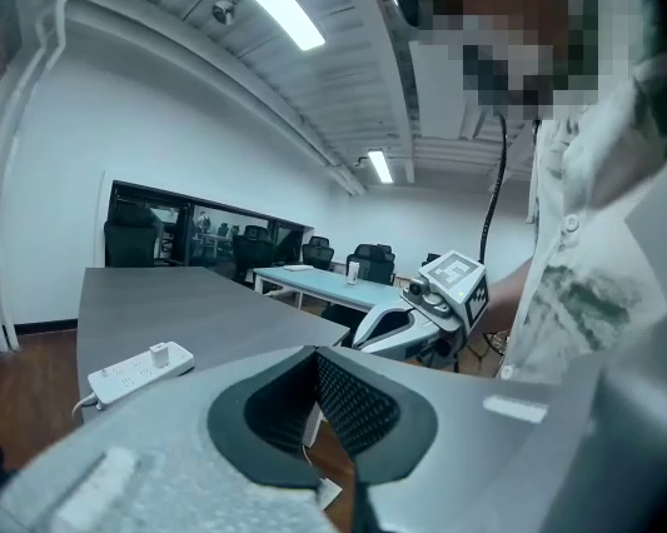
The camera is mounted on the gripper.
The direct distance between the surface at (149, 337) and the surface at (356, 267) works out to 1.4 meters.
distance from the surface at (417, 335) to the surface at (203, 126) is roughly 2.3 meters
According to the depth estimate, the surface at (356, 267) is 1.5 meters from the camera.
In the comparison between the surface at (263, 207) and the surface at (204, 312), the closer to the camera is the surface at (204, 312).
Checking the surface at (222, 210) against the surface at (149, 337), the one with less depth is the surface at (149, 337).
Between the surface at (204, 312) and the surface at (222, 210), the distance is 1.9 meters.
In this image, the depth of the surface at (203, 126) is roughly 1.3 meters.
